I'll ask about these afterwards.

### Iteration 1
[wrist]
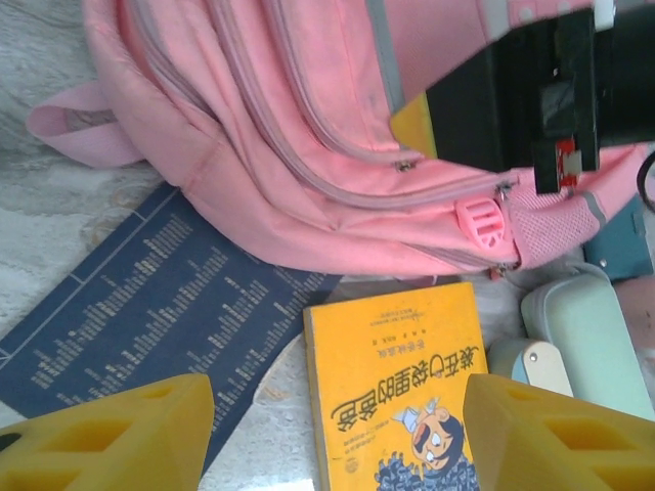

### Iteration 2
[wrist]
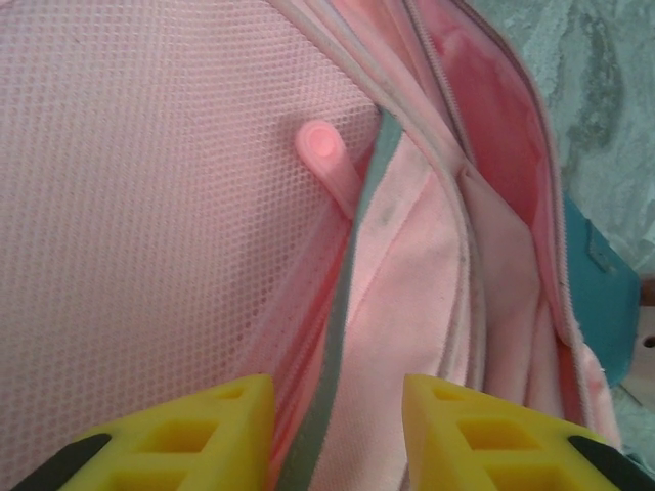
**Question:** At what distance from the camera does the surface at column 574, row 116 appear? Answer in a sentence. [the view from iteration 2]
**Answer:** The camera sees the surface at column 574, row 116 at a depth of 10.9in.

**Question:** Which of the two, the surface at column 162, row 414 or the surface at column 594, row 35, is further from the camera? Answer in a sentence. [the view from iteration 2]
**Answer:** Checking the surface at column 162, row 414 against the surface at column 594, row 35, the farther from the camera turns out to be the surface at column 594, row 35.


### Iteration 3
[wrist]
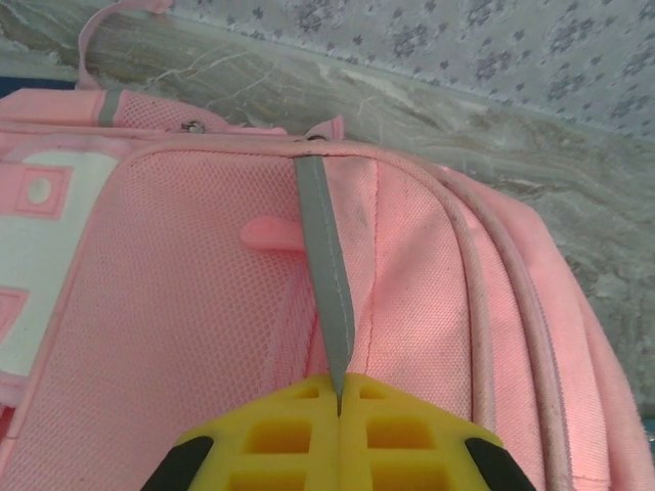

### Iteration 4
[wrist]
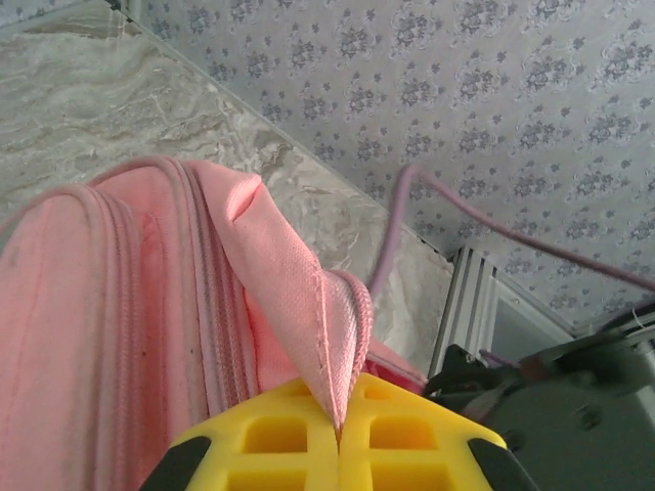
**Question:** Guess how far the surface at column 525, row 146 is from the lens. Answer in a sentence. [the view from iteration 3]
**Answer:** The camera sees the surface at column 525, row 146 at a depth of 20.2in.


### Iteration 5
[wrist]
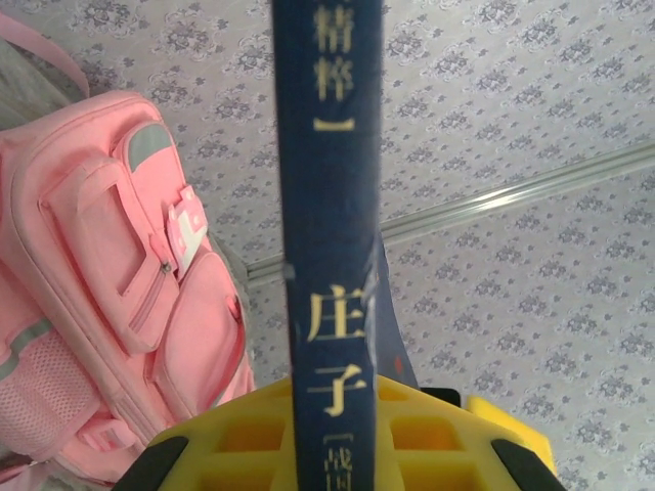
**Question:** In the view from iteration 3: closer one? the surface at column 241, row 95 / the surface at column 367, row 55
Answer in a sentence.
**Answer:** Between the surface at column 241, row 95 and the surface at column 367, row 55, the one more in the foreground is the surface at column 241, row 95.

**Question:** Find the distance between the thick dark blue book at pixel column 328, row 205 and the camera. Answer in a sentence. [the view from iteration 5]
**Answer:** Measured from the camera, the thick dark blue book at pixel column 328, row 205 is 1.7in away.


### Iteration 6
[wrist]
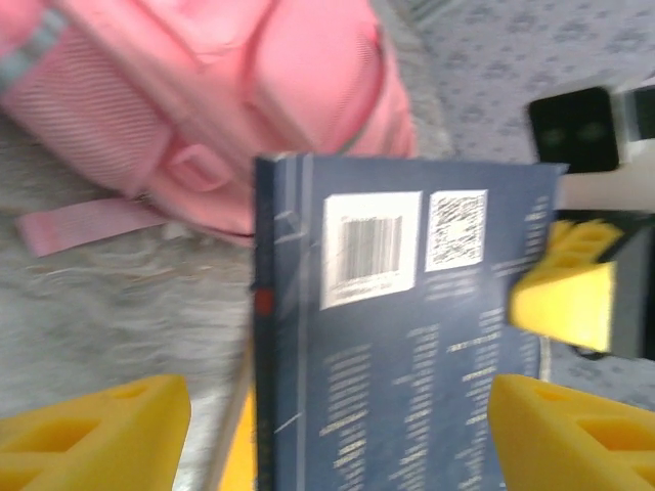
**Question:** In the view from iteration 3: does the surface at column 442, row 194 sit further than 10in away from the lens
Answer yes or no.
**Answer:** no

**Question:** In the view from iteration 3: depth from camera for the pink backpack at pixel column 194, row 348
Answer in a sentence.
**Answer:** Relative to the camera, the pink backpack at pixel column 194, row 348 sits at a depth of 5.2in.

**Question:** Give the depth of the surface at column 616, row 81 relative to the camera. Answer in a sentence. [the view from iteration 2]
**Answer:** The distance between the lens and the surface at column 616, row 81 is 12.1in.

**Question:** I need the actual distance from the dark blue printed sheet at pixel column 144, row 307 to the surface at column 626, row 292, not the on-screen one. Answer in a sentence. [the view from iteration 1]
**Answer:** Between the dark blue printed sheet at pixel column 144, row 307 and the surface at column 626, row 292, the distance is 16.3in.

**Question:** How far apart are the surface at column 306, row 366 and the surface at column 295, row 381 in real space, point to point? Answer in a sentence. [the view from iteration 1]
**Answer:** As the crow flies, the surface at column 306, row 366 to the surface at column 295, row 381 is 0.5in.

